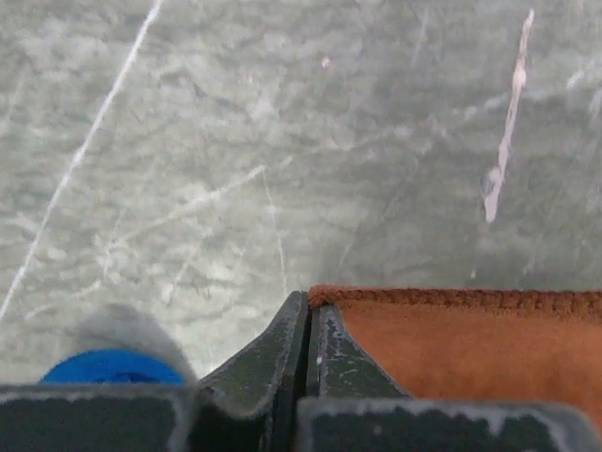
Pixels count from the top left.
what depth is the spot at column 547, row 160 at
About 0.240m
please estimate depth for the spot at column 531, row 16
About 0.235m
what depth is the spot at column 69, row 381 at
About 0.231m
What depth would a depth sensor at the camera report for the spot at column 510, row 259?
About 0.246m
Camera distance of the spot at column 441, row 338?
About 0.250m
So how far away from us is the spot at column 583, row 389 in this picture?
About 0.243m
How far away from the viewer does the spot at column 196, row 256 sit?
About 0.258m
